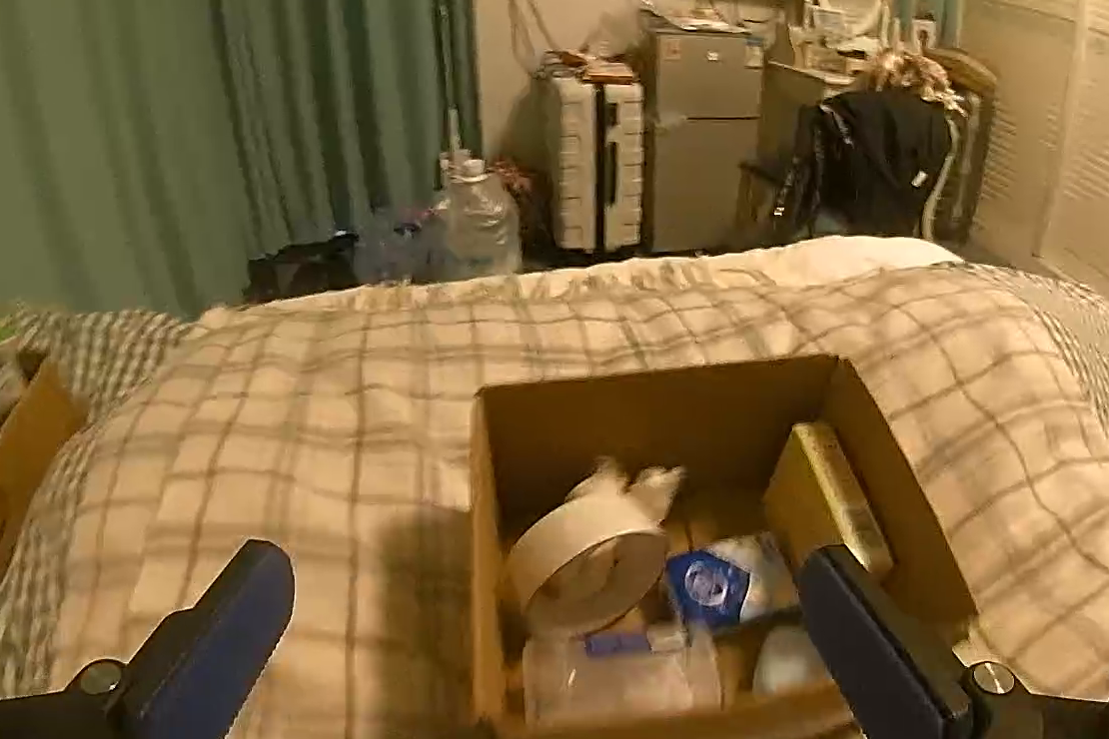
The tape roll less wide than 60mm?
No.

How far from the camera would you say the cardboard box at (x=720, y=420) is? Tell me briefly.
Roughly 357mm from the viewpoint.

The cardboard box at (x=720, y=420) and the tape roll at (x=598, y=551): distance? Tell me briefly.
About 113mm, straight-line.

